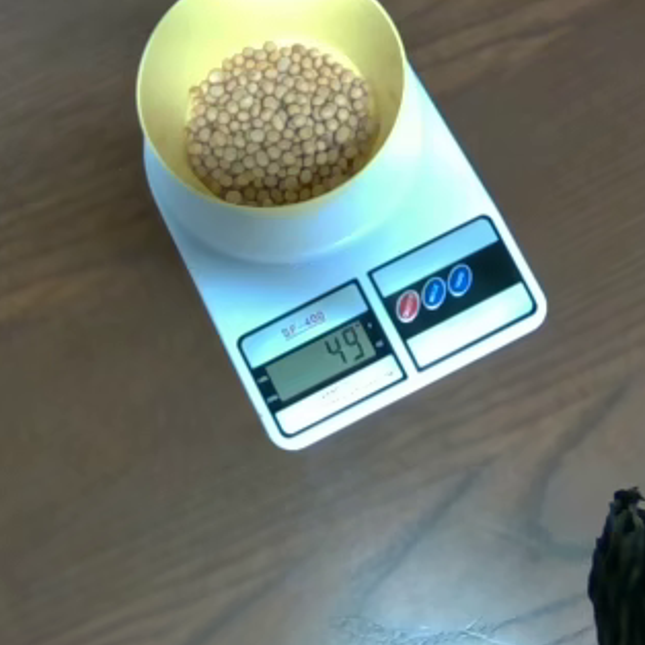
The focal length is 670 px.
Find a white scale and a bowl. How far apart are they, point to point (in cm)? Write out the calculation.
White scale: at (348, 327), depth: about 32.8 cm
Bowl: at (288, 3), depth: about 31.5 cm
Difference across the image: about 15.7 cm
Depth difference = 32.8 - 31.5 = 1.3 cm
Straight-line distance = sqrt(difference across the image^2 + depth difference^2) = sqrt(15.7^2 + 1.3^2) = 15.8 cm
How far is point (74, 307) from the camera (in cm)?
36.3
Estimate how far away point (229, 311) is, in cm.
33.1
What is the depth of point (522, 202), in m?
0.354
